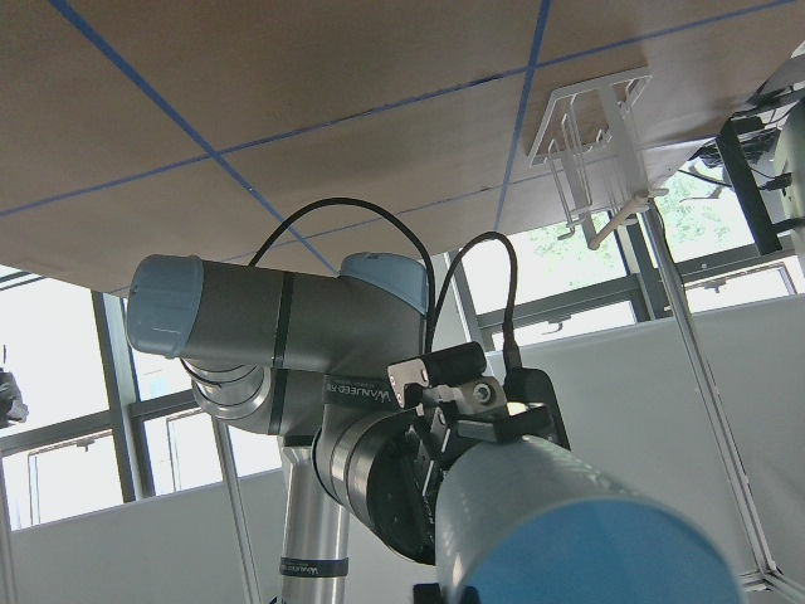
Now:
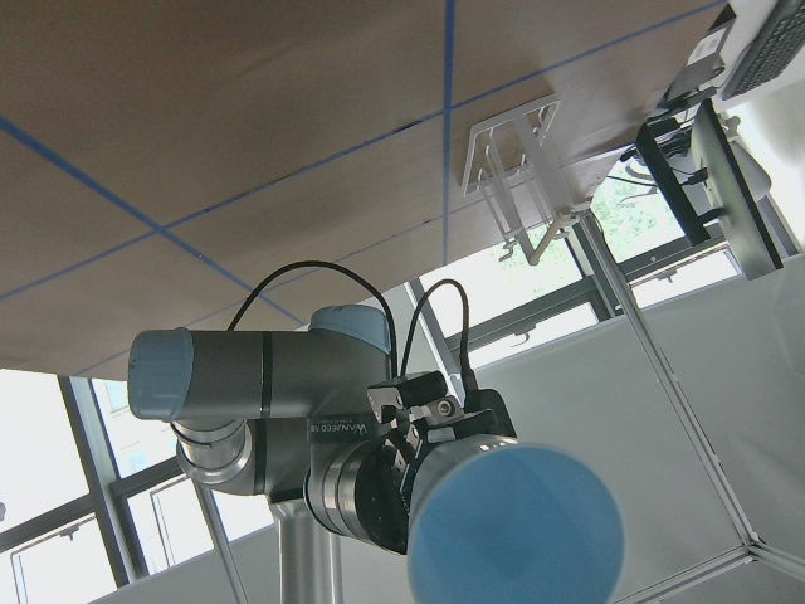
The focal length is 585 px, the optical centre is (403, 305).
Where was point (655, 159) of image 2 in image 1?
[736, 157]
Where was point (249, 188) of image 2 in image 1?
[310, 123]
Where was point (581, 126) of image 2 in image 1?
[667, 109]
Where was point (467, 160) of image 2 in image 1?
[540, 128]
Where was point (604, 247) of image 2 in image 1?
[663, 243]
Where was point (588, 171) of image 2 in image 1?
[660, 161]
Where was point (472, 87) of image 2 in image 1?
[562, 46]
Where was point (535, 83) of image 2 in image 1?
[629, 52]
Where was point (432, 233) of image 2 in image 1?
[487, 203]
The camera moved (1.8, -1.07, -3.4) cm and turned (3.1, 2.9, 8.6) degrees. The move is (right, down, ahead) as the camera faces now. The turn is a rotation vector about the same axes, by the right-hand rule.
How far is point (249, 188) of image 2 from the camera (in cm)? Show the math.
In image 1: (310, 123)
Lens distortion: small
Corrected for the turn = (310, 123) rotated by (-3.1, -2.9, -8.6) degrees = (257, 173)
Shift in y = 173 − 188 = -15 px
Pixels from centre = 173 − 305 = -132 px
Depth = (focal length × move down − pixels from centre × move ahead) ÷ shift = (585 × (-1.07) − (-132) × (-3.4)) ÷ (-15) = (-625.95 − 448.8) ÷ (-15) = -1074.75 ÷ (-15) = 71.7 cm
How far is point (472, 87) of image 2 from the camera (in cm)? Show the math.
In image 1: (562, 46)
Lens distortion: small
Corrected for the turn = (562, 46) rotated by (-3.1, -2.9, -8.6) degrees = (491, 68)
Shift in x = 491 − 472 = 19 px
Pixels from centre = 491 − 403 = 88 px
Depth = (focal length × move right − pixels from centre × move ahead) ÷ shift = (585 × 1.8 − 88 × (-3.4)) ÷ 19 = (1053 − (-299.2)) ÷ 19 = 1352.2 ÷ 19 = 71.2 cm
